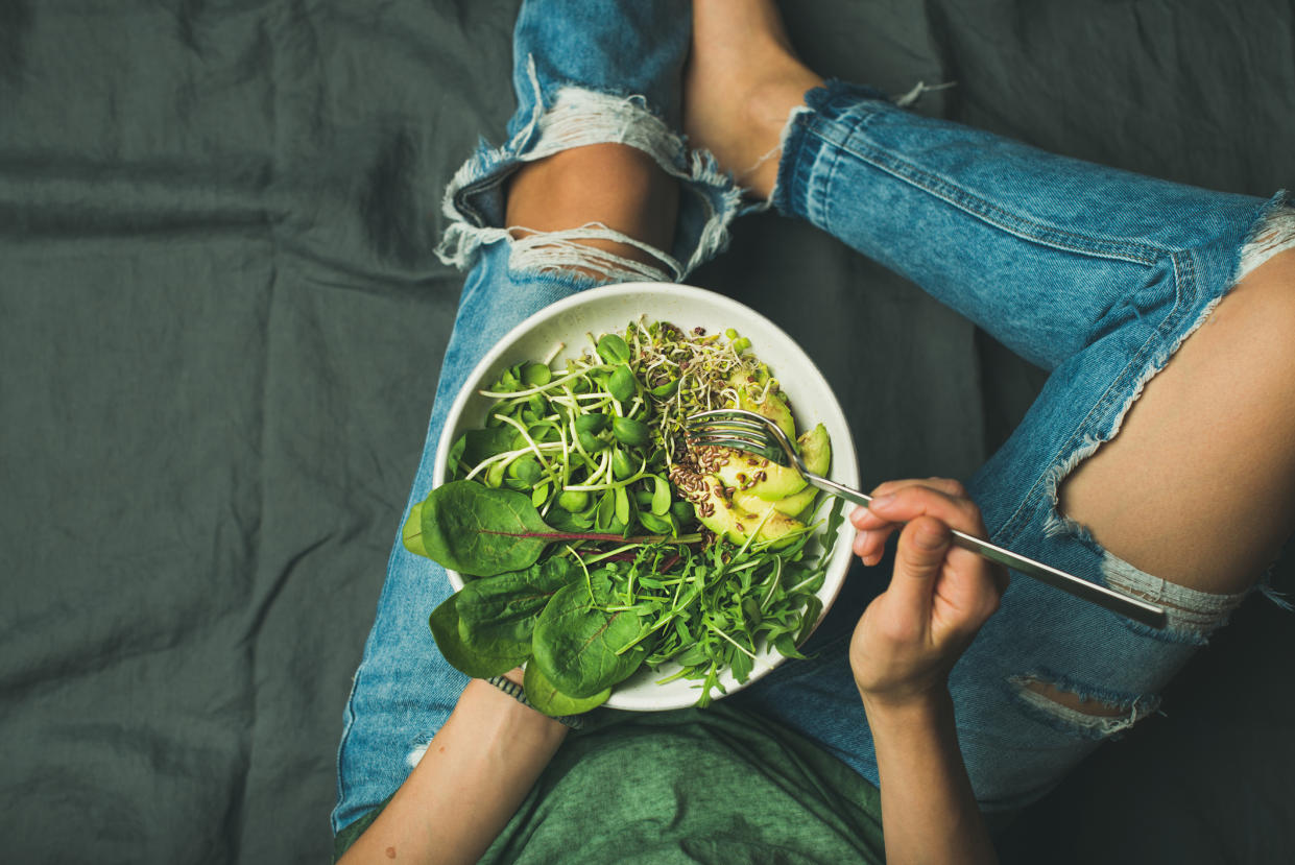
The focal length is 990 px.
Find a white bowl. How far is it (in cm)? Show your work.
Location: (686, 317)
Endpoints: (584, 294), (817, 624)
Apparent span = sqrt((817 - 584)**2 + (624 - 294)**2) = 404 px
Physical span ~ 17.7 cm
Distance from the camera = focal length * physical span / apparent span = 990 * 17.7 / 404 = 43.4 cm
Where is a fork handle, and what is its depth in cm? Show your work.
Location: (1030, 568)
Endpoints: (805, 474), (1165, 622)
Apparent span = sqrt((1165 - 805)**2 + (622 - 474)**2) = 389 px
Physical span ~ 12.5 cm
Distance from the camera = focal length * physical span / apparent span = 990 * 12.5 / 389 = 31.8 cm
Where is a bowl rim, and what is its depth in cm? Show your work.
Location: (715, 302)
Endpoints: (532, 313), (836, 597)
Apparent span = sqrt((836 - 532)**2 + (597 - 313)**2) = 416 px
Physical span ~ 17.7 cm
Distance from the camera = focal length * physical span / apparent span = 990 * 17.7 / 416 = 42.1 cm
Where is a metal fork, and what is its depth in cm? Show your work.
Location: (788, 456)
Endpoints: (691, 417), (1165, 623)
Apparent span = sqrt((1165 - 691)**2 + (623 - 417)**2) = 517 px
Physical span ~ 21.1 cm
Distance from the camera = focal length * physical span / apparent span = 990 * 21.1 / 517 = 40.4 cm
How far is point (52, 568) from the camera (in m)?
0.606
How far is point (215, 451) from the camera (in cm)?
62.5
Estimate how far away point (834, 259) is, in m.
0.654
